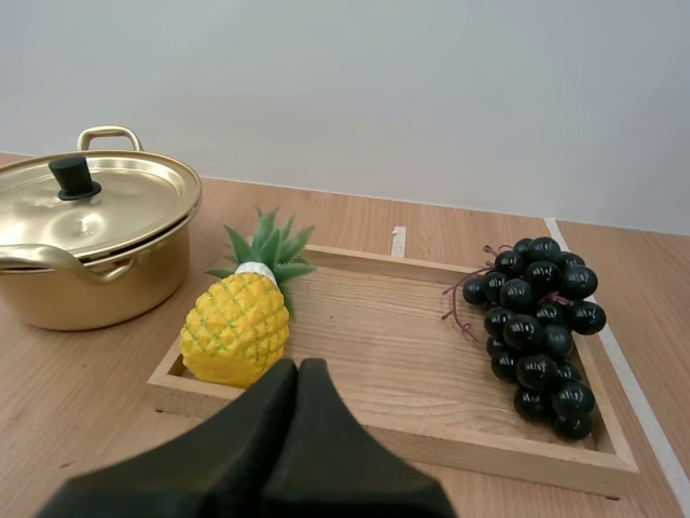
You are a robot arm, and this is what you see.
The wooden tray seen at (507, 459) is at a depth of 21.5 centimeters.
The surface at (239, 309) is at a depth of 22.4 centimeters.
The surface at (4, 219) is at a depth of 27.2 centimeters.
